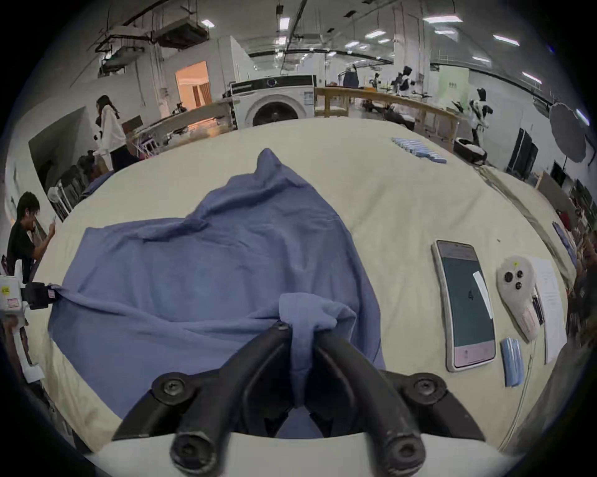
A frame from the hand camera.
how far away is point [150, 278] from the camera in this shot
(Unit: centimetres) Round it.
Approximately 18cm
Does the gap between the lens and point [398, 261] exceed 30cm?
No
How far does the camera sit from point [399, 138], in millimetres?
Approximately 490mm
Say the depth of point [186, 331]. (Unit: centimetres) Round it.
Approximately 13cm
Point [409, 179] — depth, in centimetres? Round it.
Approximately 31cm
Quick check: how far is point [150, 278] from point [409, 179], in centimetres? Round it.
Approximately 48cm
